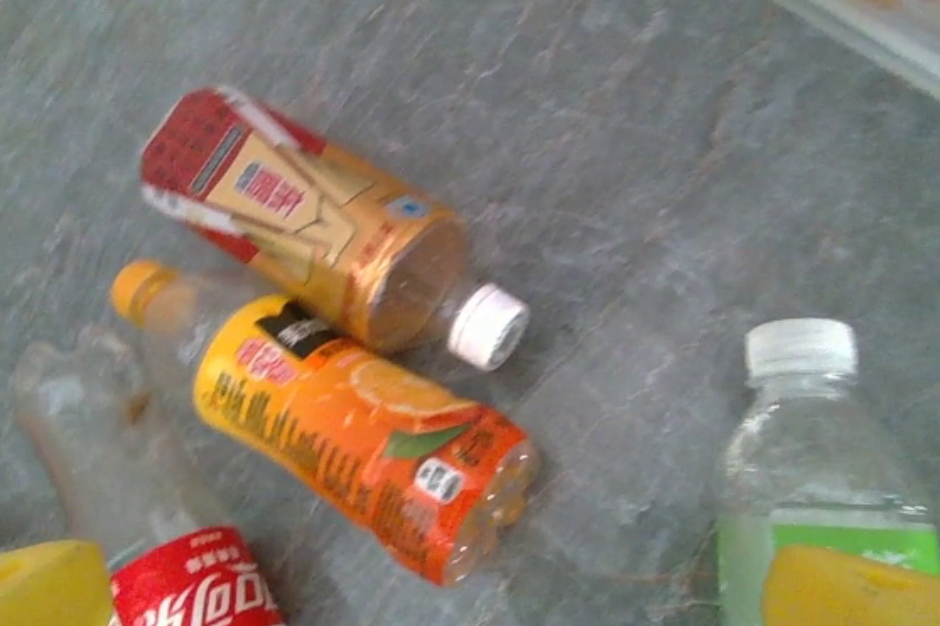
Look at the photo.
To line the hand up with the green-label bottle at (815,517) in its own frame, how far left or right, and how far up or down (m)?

right by 0.108 and down by 0.057

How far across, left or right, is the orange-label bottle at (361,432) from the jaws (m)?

left by 0.025

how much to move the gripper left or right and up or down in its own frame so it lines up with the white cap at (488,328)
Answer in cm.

right by 2.0 and down by 3.4

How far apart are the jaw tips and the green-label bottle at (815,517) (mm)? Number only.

143

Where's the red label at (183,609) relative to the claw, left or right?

left

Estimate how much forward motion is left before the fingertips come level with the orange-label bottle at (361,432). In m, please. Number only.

0.120

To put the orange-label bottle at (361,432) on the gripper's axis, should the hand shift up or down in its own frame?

down

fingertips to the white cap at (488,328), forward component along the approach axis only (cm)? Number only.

14.9

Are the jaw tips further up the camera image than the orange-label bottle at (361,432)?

no

